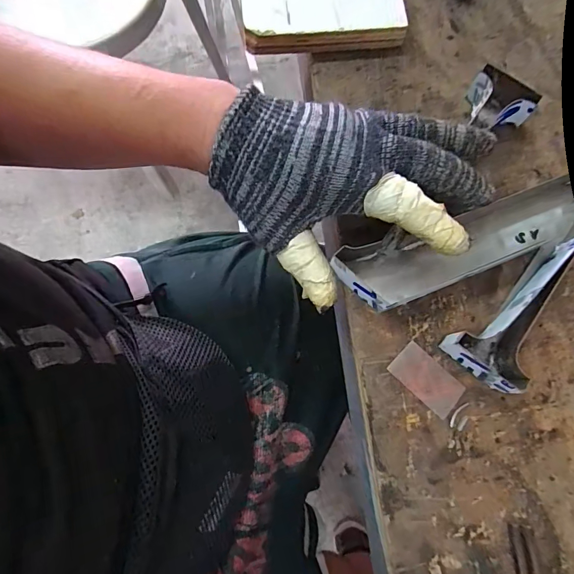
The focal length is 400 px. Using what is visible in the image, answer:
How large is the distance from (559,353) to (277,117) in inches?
9.23

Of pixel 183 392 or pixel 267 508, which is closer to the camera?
pixel 183 392

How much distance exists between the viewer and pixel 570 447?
0.798ft

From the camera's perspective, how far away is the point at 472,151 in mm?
247

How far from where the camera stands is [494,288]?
266 millimetres

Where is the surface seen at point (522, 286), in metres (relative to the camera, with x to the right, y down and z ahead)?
(0.157, -0.001, 0.264)

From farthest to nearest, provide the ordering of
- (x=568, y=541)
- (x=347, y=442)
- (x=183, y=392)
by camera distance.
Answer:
(x=347, y=442), (x=183, y=392), (x=568, y=541)

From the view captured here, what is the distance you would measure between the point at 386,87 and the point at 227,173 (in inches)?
6.06

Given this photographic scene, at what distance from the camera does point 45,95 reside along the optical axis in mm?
240

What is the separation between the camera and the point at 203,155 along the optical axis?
24.3cm

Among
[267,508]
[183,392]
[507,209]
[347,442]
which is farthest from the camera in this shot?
[347,442]

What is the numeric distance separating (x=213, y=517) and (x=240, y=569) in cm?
8.1

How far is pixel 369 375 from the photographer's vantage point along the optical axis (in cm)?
25.2

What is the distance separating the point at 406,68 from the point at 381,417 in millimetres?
260

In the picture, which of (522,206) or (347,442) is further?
(347,442)

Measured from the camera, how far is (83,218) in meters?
1.129

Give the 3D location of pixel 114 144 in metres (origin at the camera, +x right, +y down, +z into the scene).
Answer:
(-0.113, -0.093, 0.258)

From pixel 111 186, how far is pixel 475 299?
109.2cm

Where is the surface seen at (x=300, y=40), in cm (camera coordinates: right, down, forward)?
(1.0, -18.4, 29.5)

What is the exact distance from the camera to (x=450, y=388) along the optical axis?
0.250 meters

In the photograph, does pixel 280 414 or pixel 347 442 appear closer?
pixel 280 414

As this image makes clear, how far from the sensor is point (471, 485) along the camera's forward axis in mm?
237

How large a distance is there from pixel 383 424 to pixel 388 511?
4.9cm
